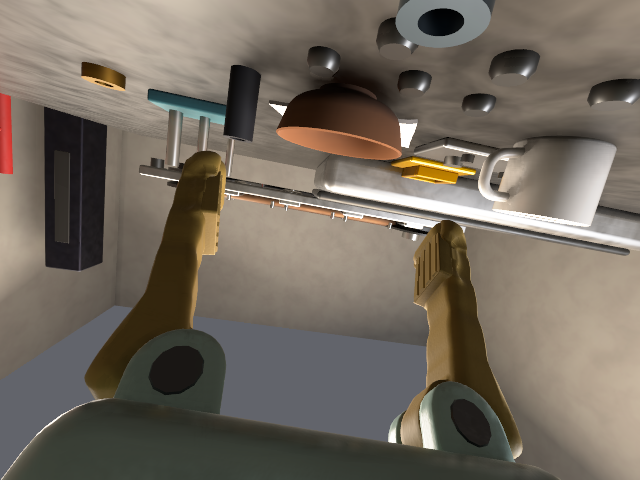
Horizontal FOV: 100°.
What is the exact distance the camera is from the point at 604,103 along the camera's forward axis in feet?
0.55

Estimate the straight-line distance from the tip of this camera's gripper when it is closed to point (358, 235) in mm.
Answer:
3094

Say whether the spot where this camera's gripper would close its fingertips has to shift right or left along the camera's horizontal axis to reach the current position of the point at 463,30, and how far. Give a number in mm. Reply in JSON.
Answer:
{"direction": "right", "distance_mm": 48}

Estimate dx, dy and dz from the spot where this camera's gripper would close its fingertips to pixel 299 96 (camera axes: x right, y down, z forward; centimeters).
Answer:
(-2.3, -11.2, 10.1)

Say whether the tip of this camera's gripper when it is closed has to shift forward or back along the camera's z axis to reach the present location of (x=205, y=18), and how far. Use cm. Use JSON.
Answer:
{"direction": "forward", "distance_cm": 4.2}

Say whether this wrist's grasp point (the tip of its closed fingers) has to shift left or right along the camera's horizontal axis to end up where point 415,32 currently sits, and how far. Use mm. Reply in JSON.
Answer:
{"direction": "right", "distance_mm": 33}

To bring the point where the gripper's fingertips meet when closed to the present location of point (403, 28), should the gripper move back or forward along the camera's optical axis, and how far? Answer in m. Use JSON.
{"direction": "back", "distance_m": 0.031}

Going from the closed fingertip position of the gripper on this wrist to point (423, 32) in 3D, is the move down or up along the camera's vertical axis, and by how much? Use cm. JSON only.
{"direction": "up", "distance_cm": 6.6}

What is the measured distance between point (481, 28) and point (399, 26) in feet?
0.10

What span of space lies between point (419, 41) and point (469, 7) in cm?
2.5

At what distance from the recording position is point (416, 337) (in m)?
3.53

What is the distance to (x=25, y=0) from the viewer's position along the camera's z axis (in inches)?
7.83

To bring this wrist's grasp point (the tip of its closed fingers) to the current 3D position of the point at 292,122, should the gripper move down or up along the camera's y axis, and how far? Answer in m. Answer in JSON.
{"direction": "up", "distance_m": 0.086}

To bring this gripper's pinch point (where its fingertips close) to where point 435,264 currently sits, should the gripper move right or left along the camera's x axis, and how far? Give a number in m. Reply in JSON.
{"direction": "right", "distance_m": 0.043}

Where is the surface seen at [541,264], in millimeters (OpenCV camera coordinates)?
(1774, 196, 2152)

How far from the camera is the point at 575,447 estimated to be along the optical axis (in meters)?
1.71

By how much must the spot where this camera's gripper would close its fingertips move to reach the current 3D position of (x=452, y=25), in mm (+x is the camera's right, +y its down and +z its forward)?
(46, -67, -33)

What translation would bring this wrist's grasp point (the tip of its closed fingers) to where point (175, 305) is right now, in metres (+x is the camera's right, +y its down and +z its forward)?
(-0.039, 0.030, -0.071)

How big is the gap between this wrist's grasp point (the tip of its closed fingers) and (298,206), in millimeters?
899

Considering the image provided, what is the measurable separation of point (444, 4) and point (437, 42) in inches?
0.86
